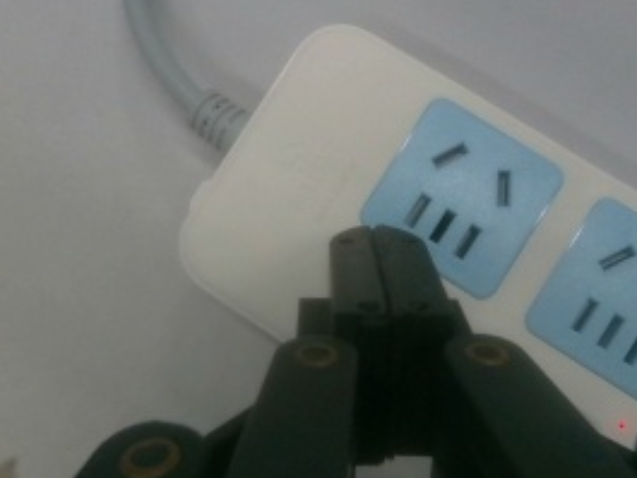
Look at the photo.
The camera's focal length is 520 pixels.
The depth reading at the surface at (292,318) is 5 in.
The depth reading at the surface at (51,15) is 6 in.
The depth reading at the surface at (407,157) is 5 in.
